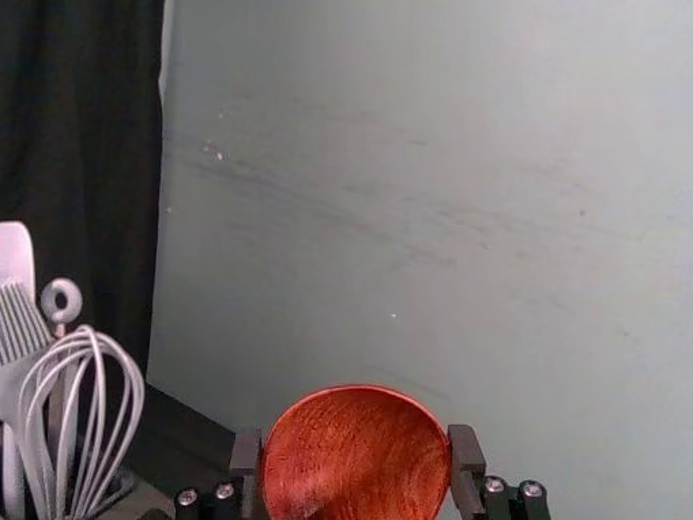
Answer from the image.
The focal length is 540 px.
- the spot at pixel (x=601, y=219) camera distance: 24.0in
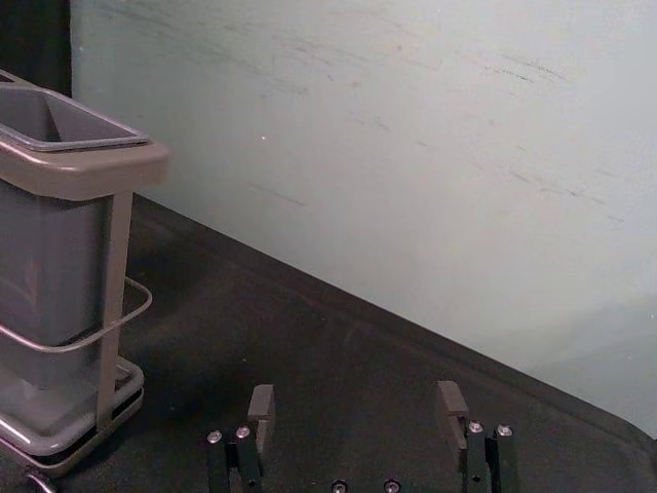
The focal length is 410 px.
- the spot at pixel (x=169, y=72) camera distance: 28.8in
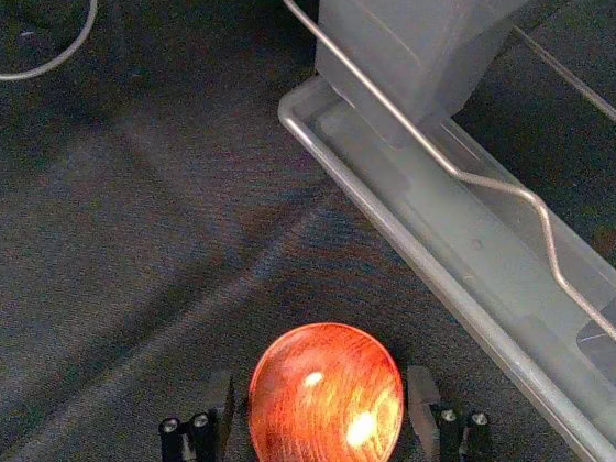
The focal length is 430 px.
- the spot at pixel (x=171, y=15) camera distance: 10.3in
